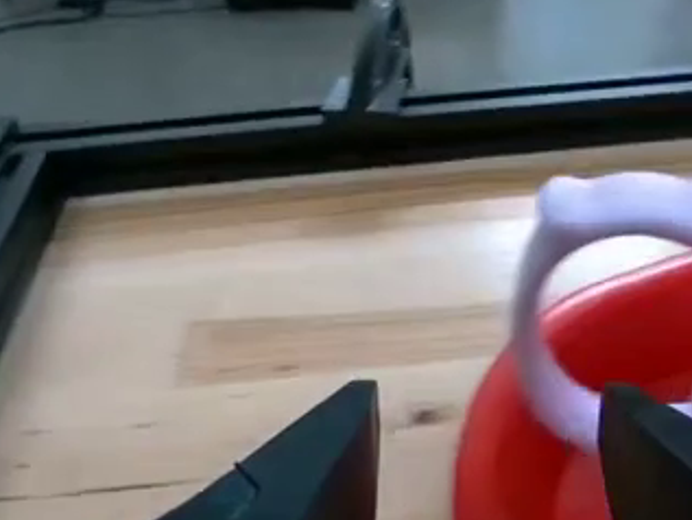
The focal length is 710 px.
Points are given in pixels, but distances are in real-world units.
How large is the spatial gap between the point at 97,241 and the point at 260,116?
0.072 metres

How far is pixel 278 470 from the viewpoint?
0.076m

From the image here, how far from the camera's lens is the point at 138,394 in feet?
0.645

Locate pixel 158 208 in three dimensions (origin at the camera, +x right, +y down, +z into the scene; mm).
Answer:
(-65, -18, 263)

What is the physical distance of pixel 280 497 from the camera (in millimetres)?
70

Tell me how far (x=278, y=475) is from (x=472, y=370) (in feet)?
0.397

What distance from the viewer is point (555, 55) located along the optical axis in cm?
232.9

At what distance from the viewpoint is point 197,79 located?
2.438 m

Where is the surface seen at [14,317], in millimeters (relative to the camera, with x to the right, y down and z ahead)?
(-98, 18, 225)

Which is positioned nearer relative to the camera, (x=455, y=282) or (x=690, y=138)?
(x=455, y=282)

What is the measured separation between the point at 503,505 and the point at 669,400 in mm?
64

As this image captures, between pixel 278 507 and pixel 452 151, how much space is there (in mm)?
213

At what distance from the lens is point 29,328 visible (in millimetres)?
222

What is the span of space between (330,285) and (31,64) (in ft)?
8.884

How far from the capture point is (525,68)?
227.7cm

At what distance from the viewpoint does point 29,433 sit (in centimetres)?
19.1

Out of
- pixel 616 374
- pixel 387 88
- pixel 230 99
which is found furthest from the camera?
pixel 230 99

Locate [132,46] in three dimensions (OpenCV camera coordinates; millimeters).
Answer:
(-752, -758, 2682)

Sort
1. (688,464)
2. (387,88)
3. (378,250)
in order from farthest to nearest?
(387,88), (378,250), (688,464)

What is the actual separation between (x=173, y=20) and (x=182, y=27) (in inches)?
3.35

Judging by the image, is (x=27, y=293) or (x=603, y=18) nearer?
(x=27, y=293)

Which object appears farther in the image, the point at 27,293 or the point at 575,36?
the point at 575,36

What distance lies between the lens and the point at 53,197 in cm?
26.4
